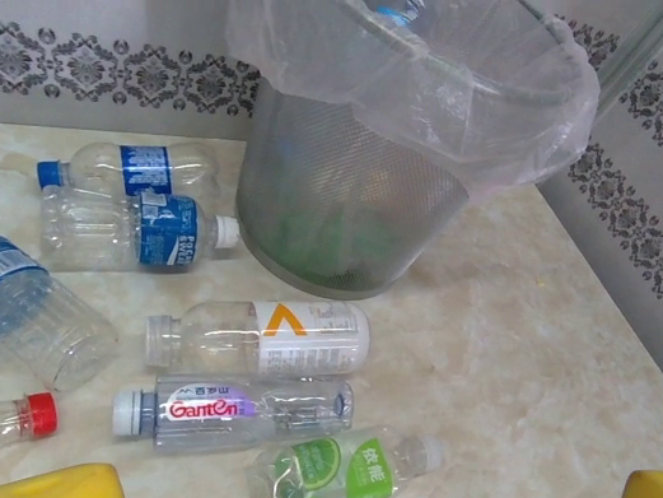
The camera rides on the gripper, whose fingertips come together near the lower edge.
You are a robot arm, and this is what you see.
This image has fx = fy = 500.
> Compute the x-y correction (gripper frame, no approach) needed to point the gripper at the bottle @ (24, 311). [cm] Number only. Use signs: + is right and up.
[-25.0, -8.5]
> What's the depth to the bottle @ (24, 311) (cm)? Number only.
35.6
